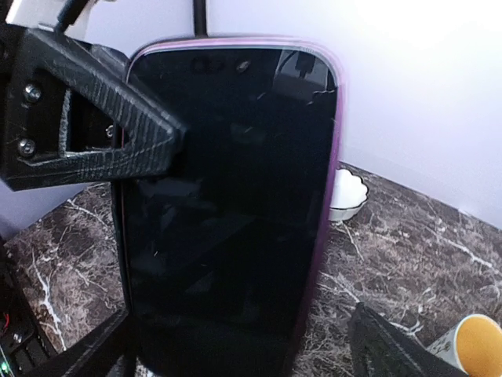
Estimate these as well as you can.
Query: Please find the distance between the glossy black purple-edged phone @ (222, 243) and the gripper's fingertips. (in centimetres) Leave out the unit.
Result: 3.5
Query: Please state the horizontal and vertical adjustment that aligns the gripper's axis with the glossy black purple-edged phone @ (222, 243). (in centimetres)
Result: 0.8 left / 3.3 up
